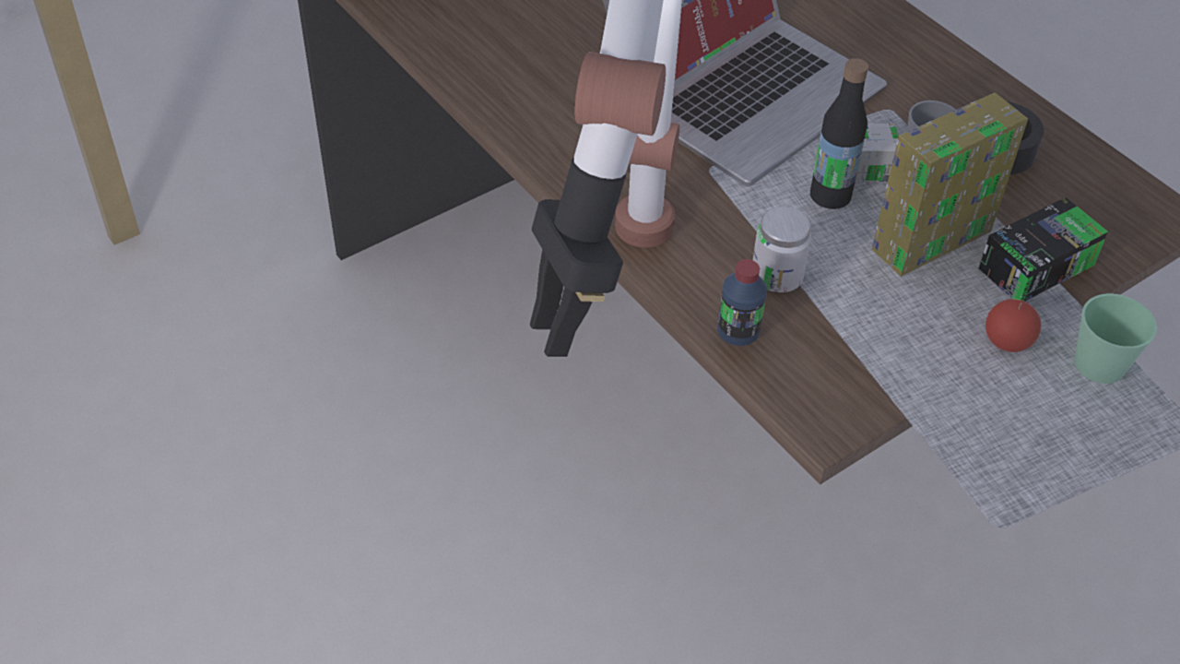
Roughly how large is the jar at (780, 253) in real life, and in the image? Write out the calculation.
Physical size ~ 11.3 cm
Edge pixels: (774, 292), (788, 208)
Size in the image = sqrt((788 - 774)**2 + (292 - 208)**2) = 85 px
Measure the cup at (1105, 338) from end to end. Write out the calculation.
Physical size ~ 11.2 cm
Edge pixels: (1079, 371), (1135, 301)
Size in the image = sqrt((1135 - 1079)**2 + (371 - 301)**2) = 90 px
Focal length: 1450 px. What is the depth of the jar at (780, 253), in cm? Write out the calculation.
Depth = focal length * physical size / size in the image = 1450 * 11.3 / 85 = 192.8 cm
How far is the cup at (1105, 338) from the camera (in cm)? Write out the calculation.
Depth = focal length * physical size / size in the image = 1450 * 11.2 / 90 = 180.4 cm
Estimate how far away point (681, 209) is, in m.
2.047
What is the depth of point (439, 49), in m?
2.274
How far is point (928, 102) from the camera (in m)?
2.063
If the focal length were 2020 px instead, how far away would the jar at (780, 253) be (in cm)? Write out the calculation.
Depth = focal length * physical size / size in the image = 2020 * 11.3 / 85 = 268.5 cm
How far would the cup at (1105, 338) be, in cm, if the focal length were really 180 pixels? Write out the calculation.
Depth = focal length * physical size / size in the image = 180 * 11.2 / 90 = 22.4 cm
